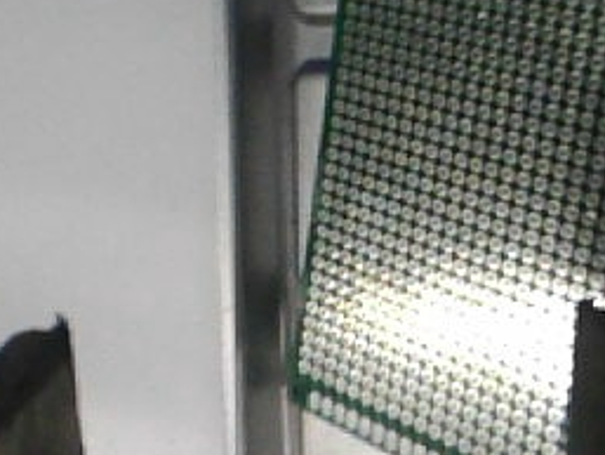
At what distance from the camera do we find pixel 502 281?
0.163 metres

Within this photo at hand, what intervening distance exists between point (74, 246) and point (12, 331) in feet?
0.096

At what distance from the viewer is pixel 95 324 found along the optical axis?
0.229m

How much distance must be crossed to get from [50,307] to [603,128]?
0.129 metres

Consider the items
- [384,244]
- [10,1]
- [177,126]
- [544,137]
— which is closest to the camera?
[544,137]

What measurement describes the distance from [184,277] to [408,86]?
0.208 feet

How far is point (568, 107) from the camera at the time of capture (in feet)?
0.498

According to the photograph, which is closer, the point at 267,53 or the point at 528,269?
the point at 528,269

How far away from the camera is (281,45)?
0.602ft

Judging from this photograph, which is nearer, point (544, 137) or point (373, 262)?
point (544, 137)

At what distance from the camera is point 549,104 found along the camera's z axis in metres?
0.153

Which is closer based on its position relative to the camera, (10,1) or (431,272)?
(431,272)

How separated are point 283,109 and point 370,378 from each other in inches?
1.73

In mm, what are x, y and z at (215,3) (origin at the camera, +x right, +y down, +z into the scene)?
(-14, -35, 181)

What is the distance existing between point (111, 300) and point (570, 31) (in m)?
0.111

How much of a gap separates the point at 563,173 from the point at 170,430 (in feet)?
0.321

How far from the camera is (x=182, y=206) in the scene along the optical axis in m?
0.209

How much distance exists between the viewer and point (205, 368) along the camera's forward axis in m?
0.211

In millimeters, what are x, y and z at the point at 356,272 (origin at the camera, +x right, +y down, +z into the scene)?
(8, 7, 179)

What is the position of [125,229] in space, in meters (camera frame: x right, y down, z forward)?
(-0.033, 0.000, 0.219)

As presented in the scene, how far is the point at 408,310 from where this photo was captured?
0.571 ft

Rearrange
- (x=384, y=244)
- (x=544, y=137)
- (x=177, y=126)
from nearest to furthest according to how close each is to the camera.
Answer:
(x=544, y=137) < (x=384, y=244) < (x=177, y=126)

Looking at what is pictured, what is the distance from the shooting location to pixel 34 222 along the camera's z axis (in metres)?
0.238
